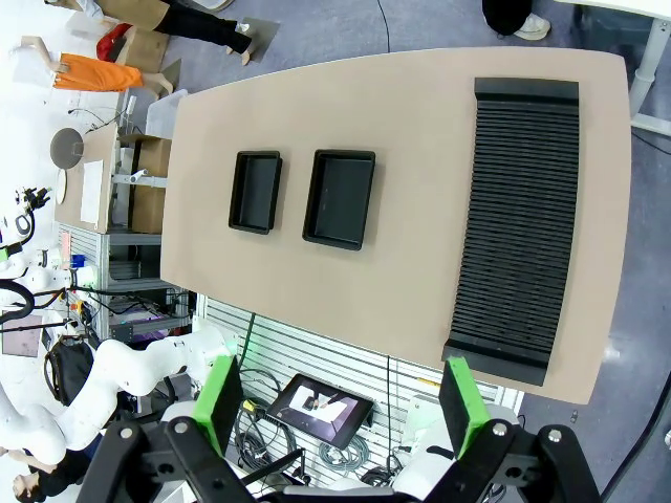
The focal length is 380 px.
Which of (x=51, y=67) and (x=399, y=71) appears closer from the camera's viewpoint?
(x=399, y=71)

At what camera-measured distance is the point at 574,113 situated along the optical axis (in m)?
0.477

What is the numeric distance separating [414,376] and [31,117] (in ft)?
11.879

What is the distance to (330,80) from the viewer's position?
75.3cm

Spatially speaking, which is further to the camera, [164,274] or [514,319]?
[164,274]

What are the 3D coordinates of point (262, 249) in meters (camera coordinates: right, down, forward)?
(-0.172, -0.028, 0.876)

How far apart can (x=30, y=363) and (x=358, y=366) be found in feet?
9.735

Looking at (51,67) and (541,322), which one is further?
(51,67)

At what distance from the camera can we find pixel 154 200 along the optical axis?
2.174m

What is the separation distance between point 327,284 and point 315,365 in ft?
1.002

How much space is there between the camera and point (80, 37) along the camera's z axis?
2.493 metres

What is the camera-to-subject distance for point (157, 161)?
212.8 centimetres

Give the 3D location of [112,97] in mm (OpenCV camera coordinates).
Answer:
(-2204, -1624, 3004)

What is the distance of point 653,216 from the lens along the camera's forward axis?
3.399ft

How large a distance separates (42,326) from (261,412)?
2113 mm

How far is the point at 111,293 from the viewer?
1827mm

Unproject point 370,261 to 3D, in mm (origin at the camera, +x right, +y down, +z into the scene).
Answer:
(68, -1, 719)

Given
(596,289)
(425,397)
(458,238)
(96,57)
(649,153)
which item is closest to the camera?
(596,289)

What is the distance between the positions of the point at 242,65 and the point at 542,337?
7.544ft

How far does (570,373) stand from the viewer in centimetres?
51.3

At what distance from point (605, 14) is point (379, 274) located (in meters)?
1.093

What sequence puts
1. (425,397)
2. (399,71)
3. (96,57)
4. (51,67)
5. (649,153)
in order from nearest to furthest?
(399,71) → (425,397) → (649,153) → (51,67) → (96,57)

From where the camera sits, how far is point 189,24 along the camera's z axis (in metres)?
1.657
